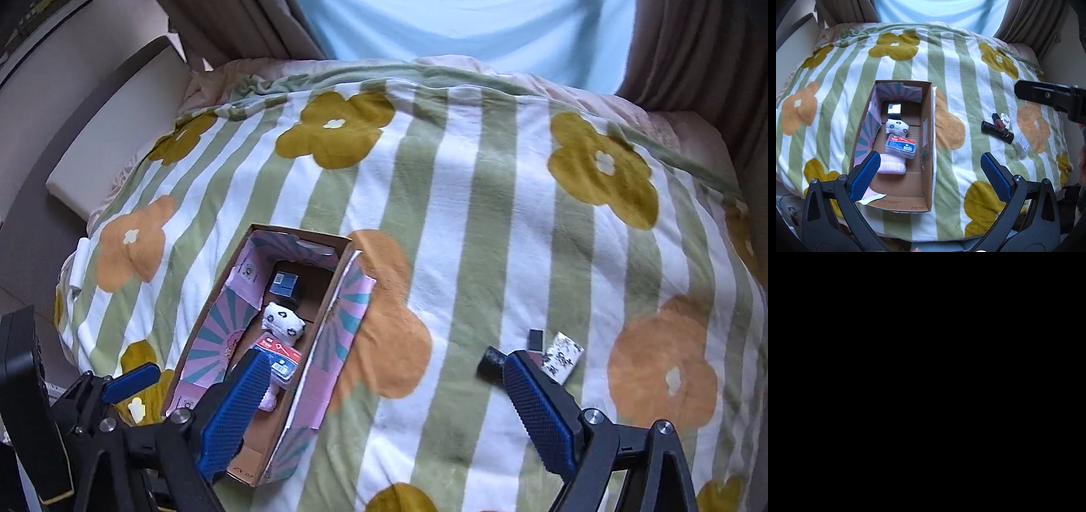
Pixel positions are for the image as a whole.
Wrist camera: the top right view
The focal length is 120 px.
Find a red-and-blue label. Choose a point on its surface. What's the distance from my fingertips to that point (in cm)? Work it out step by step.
Where the fingertips would meet: at (930, 150), depth ≈ 13.1 cm
Red-and-blue label: at (900, 146), depth ≈ 28.7 cm
Forward = object depth - fingertip depth = 28.7 - 13.1 = 15.6 cm
Right of the fingertips ≈ -7.6 cm
Down from the fingertips ≈ 3.4 cm
Straight-line distance = √(forward² + right² + down²) = √(15.6² + (-7.6)² + 3.4²) = 17.7 cm
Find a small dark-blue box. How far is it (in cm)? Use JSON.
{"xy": [894, 109], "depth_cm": 33.9}
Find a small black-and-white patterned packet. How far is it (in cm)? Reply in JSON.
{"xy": [1005, 118], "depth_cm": 40.5}
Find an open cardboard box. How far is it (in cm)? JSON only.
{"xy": [928, 136], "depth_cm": 26.9}
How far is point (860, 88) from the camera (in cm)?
38.3
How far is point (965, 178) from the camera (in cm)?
30.4
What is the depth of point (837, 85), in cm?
36.8
